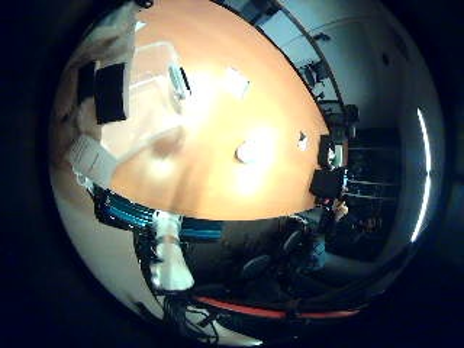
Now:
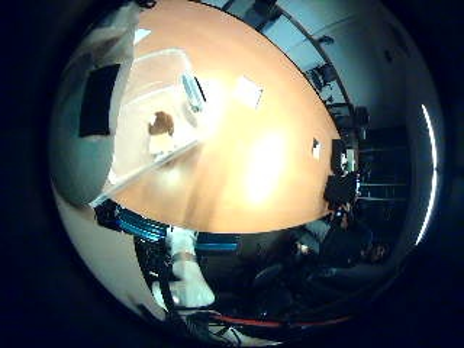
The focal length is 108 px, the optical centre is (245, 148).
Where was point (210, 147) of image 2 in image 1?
[195, 134]
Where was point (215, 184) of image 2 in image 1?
[199, 171]
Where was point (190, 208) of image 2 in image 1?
[175, 193]
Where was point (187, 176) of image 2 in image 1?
[172, 161]
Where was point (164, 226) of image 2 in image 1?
[152, 212]
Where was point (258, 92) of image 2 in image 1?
[246, 83]
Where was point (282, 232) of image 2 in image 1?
[269, 224]
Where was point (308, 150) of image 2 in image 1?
[294, 142]
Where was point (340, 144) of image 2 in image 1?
[327, 139]
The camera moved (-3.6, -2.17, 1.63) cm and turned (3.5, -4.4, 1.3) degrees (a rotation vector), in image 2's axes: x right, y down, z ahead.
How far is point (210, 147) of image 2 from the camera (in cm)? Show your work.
Same point in image 1: (195, 134)
Lens distortion: small
Corrected for the turn = (195, 134) rotated by (-3.5, 4.4, -1.3) degrees = (205, 142)
Shift in x = 205 - 210 = -5 px, too small to triangulate
Estimated depth ≈ 42.4 cm
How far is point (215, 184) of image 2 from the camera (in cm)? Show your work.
Same point in image 1: (199, 171)
Lens distortion: small
Corrected for the turn = (199, 171) rotated by (-3.5, 4.4, -1.3) degrees = (208, 178)
Shift in x = 208 - 215 = -7 px, too small to triangulate
Estimated depth ≈ 42.4 cm
